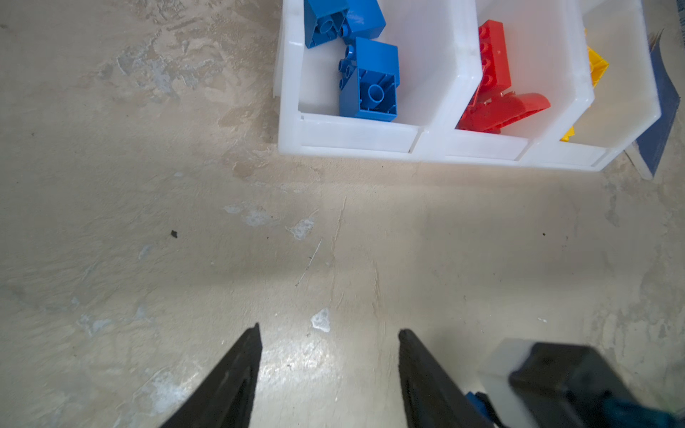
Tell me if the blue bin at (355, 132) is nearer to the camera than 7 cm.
no
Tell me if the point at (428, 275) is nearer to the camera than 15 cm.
no
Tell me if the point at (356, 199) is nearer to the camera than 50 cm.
yes
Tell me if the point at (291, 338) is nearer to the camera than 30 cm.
yes
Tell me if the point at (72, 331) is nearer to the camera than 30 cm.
yes
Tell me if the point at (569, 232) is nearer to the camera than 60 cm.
yes
